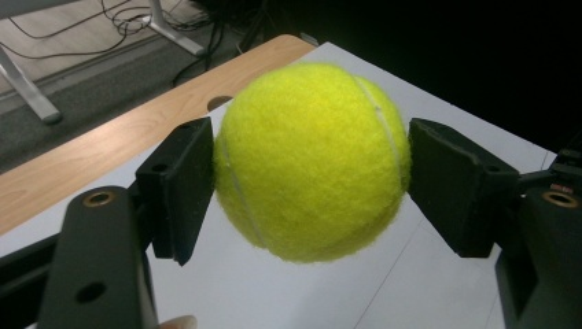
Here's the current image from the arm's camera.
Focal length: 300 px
Does the spot at (341, 19) sit beyond the 60 cm mark from the camera?
a) No b) Yes
Answer:
b)
What is the true 3D distance from the spot at (103, 228) to the spot at (341, 19)?
a) 1359.0 cm b) 137.3 cm c) 632.9 cm d) 294.7 cm
Answer:
b)
What's the 3D distance the spot at (470, 93) to the spot at (297, 77)?
a) 108.5 cm b) 53.4 cm c) 26.3 cm d) 220.7 cm
Answer:
a)
Pick the farther one: the spot at (297, 77) or the spot at (28, 89).
a) the spot at (297, 77) b) the spot at (28, 89)
Answer:
b)
What distance separates the spot at (412, 37) from the spot at (30, 276)?
a) 118.6 cm b) 54.1 cm
Answer:
a)
Looking from the camera, how much further away is the spot at (412, 37) than the spot at (103, 228)?
a) 97.8 cm b) 60.4 cm
Answer:
a)
How much distance separates the camera from the spot at (470, 93)?
a) 44.1 cm b) 96.6 cm
Answer:
b)
